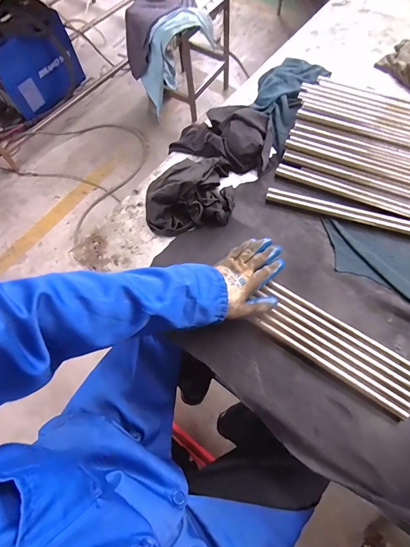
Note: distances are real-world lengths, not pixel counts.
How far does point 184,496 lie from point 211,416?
2.207ft

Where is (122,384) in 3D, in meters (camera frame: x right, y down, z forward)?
(-0.146, 0.196, 0.525)

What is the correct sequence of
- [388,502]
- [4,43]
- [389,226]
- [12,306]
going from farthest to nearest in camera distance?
1. [4,43]
2. [389,226]
3. [388,502]
4. [12,306]

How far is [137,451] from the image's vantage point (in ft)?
1.571

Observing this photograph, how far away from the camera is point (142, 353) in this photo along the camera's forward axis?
1.820 feet

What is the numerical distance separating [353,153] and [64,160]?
4.791 feet

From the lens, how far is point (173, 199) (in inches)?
22.06

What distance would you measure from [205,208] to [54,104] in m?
1.793

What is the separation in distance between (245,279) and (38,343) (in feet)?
0.927

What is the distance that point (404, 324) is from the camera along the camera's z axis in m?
0.477

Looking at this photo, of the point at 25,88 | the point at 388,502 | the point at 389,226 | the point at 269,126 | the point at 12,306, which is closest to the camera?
the point at 12,306

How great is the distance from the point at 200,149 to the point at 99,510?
63.4 centimetres

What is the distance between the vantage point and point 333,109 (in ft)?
2.021

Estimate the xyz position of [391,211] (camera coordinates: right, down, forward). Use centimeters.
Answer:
(35.5, -11.8, 56.1)

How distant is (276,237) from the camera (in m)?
0.553

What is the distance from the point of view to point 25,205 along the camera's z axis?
58.09 inches

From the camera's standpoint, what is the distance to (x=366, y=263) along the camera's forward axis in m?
0.533

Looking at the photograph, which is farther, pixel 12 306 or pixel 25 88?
pixel 25 88

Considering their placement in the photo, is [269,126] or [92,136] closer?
[269,126]

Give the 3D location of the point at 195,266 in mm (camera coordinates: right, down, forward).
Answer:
(-14, -11, 450)

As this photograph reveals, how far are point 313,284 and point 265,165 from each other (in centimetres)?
26.6

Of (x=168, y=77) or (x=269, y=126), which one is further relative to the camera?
(x=168, y=77)

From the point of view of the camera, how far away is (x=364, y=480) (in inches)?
15.24
